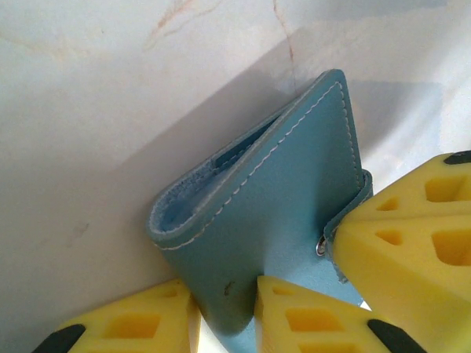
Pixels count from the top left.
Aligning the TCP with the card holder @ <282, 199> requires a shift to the right.
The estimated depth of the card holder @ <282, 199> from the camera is 8 centimeters.
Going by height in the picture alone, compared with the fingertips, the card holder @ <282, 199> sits higher.
